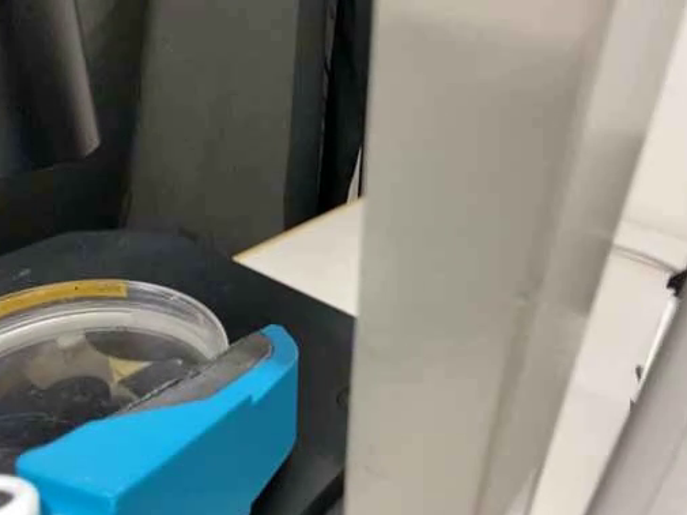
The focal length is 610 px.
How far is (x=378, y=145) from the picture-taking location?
6.1 centimetres

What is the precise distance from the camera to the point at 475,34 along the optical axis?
0.05 m

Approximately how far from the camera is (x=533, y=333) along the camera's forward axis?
63 millimetres

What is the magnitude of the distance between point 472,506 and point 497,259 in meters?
0.04

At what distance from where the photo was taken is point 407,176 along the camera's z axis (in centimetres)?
6.1

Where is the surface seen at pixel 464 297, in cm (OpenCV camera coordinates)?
(1.2, 0.4, 6.3)

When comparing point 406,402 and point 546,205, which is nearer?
point 546,205

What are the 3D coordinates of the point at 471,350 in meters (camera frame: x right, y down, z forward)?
(0.014, 0.010, 0.066)

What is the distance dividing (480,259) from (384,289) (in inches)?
0.52

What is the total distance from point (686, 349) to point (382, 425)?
0.06 meters

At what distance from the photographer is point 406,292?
67 millimetres

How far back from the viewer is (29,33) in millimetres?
134

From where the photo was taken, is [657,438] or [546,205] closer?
[546,205]

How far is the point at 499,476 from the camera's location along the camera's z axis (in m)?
0.08

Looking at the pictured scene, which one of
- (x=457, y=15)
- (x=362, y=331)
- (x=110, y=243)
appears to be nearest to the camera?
(x=457, y=15)

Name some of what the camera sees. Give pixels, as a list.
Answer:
- clear petri dish (37, 376)

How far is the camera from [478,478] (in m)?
0.07
